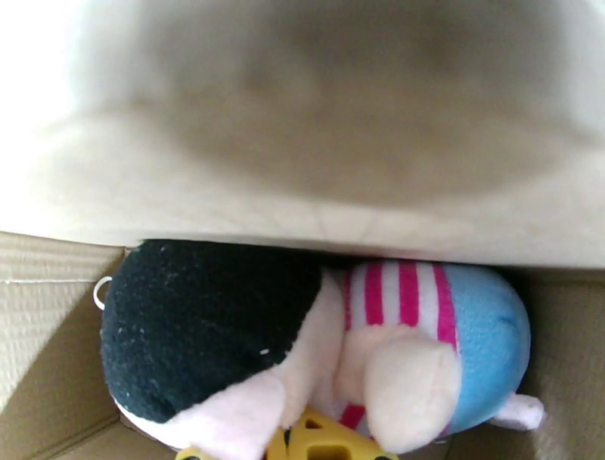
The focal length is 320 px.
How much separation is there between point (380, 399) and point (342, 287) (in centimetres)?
4.0

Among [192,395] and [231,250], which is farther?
[231,250]

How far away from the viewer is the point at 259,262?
0.09m

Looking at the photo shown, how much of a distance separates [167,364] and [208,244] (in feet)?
0.12

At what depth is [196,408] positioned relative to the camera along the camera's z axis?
0.07 m

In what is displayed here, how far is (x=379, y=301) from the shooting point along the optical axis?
0.09 meters

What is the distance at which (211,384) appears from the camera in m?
0.07

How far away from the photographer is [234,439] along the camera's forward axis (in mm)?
66

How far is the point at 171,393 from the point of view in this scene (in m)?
0.07

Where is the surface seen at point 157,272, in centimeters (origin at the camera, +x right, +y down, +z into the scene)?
(-4.0, 0.6, 8.8)

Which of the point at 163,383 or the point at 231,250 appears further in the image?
the point at 231,250

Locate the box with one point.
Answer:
[45, 318]

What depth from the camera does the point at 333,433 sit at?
0.233 feet

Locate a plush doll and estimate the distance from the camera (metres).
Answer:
(227, 333), 0.077 metres

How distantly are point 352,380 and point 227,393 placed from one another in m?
0.04

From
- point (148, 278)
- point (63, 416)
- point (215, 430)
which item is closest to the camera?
point (215, 430)

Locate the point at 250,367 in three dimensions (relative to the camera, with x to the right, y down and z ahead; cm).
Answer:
(-1.0, 2.8, 7.4)

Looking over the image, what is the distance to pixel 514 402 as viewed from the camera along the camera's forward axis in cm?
8.2

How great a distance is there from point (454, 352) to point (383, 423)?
0.090ft
